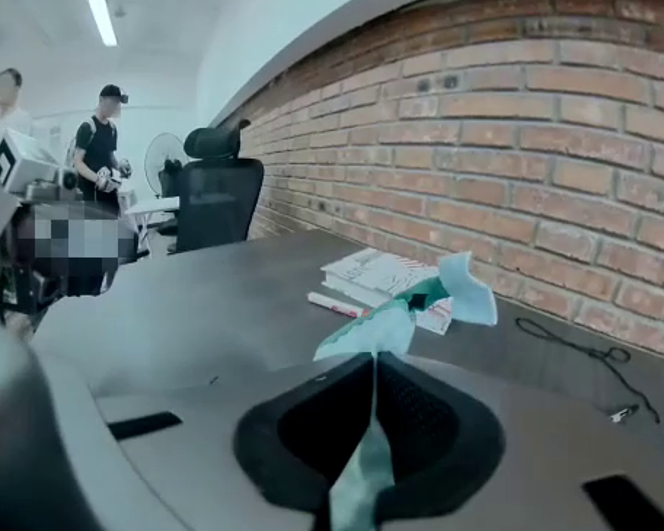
Find the distance between pixel (329, 226) and the camera. Answer in centimetres. A rough figure will do. Format: JSON

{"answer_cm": 80}

Which is farther out, the pouch at (390, 325) or pixel (455, 73)? Format: JSON

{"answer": "pixel (455, 73)"}

Which of these is closer to the viewer: pixel (571, 346) or pixel (520, 268)? Format: JSON

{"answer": "pixel (571, 346)"}

Pixel (395, 66) closer than pixel (259, 121)? Format: JSON

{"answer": true}

Looking at this photo, what's the depth of pixel (236, 166)? Answer in centimetres. A rough figure will do. Format: JSON

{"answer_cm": 81}

